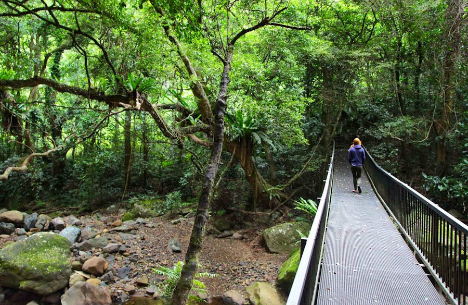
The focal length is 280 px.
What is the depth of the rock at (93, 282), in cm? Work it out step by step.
Endpoints: (86, 280), (101, 282)
Real span ~ 37.5 cm
Apparent span = sqrt((101 - 86)**2 + (282 - 280)**2) = 15 px
Distance from the camera = focal length * real span / apparent span = 280 * 37.5 / 15 = 700.0 cm
